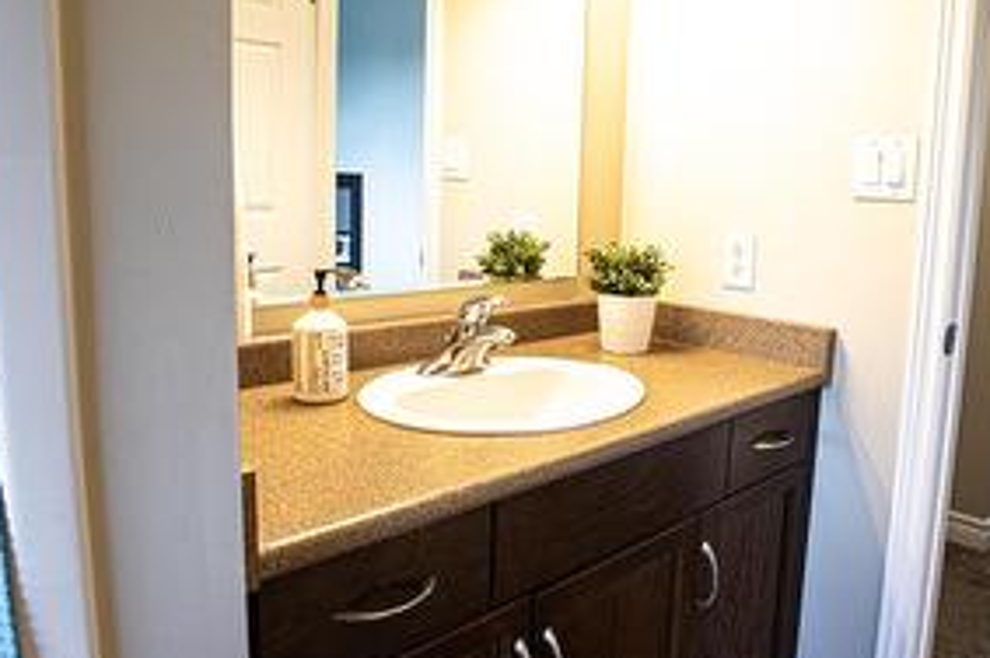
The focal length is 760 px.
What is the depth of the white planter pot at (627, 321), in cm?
166.3
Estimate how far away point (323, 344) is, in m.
1.196
